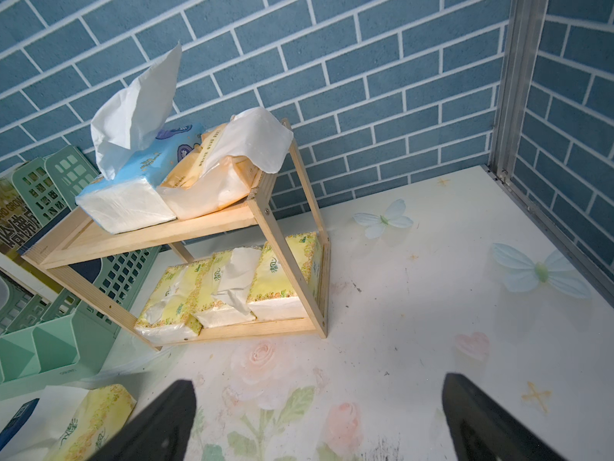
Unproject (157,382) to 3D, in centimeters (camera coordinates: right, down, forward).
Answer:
(-24.0, 22.8, 41.3)

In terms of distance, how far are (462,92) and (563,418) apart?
0.463 m

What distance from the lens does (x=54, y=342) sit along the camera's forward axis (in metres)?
0.481

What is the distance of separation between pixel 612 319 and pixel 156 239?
50.9 cm

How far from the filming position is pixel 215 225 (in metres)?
0.252

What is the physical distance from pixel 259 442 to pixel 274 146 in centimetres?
32.1

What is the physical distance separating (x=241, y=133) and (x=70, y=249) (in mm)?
257

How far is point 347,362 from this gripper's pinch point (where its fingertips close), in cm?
27.4

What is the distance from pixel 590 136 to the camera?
13.43 inches

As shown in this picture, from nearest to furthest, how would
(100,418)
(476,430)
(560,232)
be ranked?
(476,430) → (100,418) → (560,232)

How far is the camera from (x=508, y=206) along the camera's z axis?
437 mm

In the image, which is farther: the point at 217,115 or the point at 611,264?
the point at 217,115

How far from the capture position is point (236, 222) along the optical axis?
246 mm

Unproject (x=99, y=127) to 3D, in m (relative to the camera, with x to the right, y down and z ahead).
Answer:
(-0.190, -0.088, 0.243)

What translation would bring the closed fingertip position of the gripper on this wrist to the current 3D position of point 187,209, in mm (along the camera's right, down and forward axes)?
(-122, -73, 171)

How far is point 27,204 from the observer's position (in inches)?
20.01

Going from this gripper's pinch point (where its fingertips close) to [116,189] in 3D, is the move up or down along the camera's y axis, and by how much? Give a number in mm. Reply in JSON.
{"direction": "up", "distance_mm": 91}

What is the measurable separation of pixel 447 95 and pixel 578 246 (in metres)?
0.315

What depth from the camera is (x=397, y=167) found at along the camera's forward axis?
559mm

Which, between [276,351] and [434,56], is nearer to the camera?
[276,351]

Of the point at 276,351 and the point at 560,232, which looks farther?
the point at 560,232

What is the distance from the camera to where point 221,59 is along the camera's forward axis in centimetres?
44.3

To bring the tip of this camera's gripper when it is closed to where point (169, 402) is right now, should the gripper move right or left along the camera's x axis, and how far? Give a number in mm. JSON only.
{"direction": "left", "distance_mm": 45}

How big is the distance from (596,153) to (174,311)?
636 millimetres

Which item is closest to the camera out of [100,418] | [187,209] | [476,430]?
[476,430]

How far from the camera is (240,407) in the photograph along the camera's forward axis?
34.2cm

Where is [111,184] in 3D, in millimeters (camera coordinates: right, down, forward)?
(-199, -44, 269)
